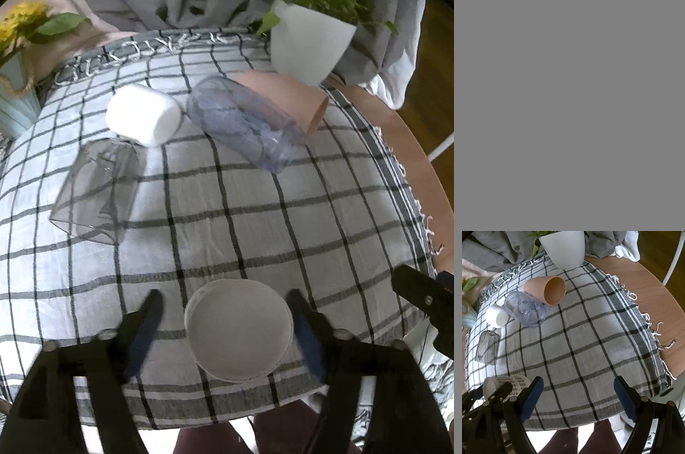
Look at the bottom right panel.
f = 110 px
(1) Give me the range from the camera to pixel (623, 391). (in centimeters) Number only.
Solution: 8.0
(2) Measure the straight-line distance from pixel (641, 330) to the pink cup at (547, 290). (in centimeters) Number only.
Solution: 24.8
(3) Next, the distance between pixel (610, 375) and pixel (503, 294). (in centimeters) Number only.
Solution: 49.9
